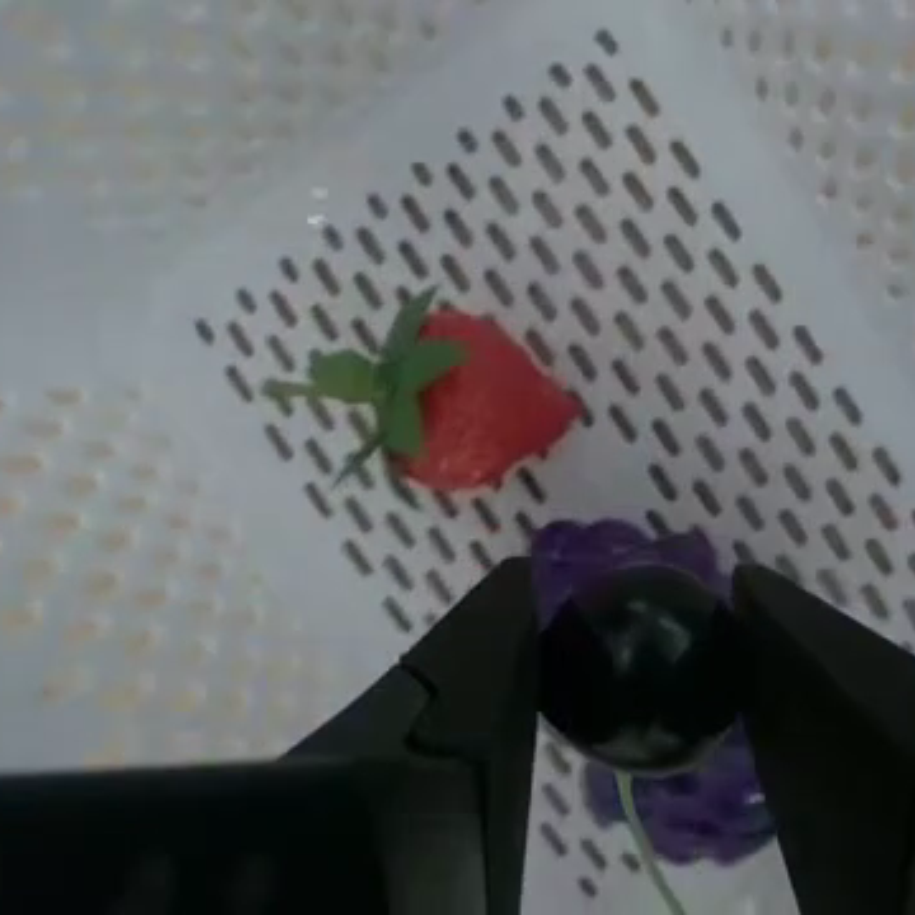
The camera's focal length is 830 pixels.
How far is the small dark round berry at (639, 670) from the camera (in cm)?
9.7
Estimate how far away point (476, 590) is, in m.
0.096
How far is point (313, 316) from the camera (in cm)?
16.8
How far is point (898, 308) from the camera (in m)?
0.149
